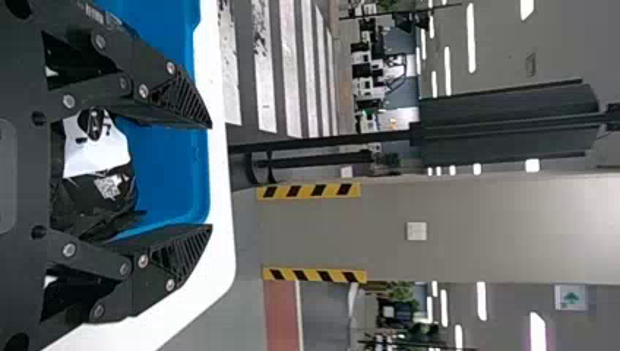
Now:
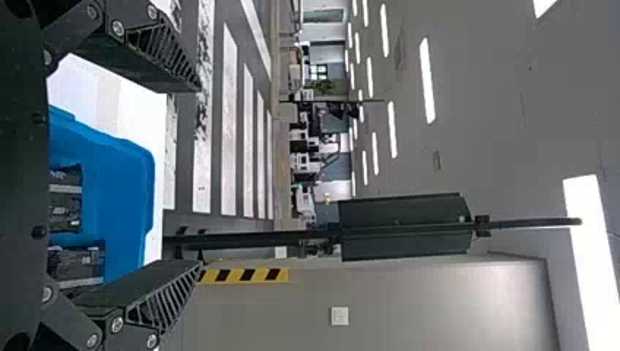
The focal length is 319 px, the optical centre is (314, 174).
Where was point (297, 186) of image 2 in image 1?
[361, 113]
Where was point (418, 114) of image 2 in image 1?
[509, 9]
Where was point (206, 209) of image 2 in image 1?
[272, 129]
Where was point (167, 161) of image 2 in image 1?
[229, 74]
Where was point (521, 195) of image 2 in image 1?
out of view
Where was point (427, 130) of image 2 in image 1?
[520, 29]
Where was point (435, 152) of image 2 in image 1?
[529, 56]
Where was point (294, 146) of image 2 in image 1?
[357, 71]
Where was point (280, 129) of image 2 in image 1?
[341, 50]
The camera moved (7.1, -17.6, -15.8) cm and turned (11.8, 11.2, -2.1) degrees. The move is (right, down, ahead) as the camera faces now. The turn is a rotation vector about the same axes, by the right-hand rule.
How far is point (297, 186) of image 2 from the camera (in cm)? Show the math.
Same point in image 1: (361, 113)
Lens distortion: small
With the camera's turn undone = (361, 113) rotated by (-11.8, -11.2, 2.1) degrees = (299, 180)
Disparity in y = 180 - 186 = -6 px, too small to triangulate
Depth by eye ≈ 957.2 cm
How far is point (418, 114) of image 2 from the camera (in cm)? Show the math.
Same point in image 1: (509, 9)
Lens distortion: small
With the camera's turn undone = (509, 9) rotated by (-11.8, -11.2, 2.1) degrees = (425, 101)
Disparity in y = 101 - 114 = -13 px
Pixels from centre = 101 - 174 = -73 px
Depth = (focal length · move down - pixels from centre · move ahead) / disparity = (319 · (-17.6) - (-73) · (-15.8)) / (-13) = (-5614.4 - 1153.4) / (-13) = -6767.8 / (-13) = 520.6 cm
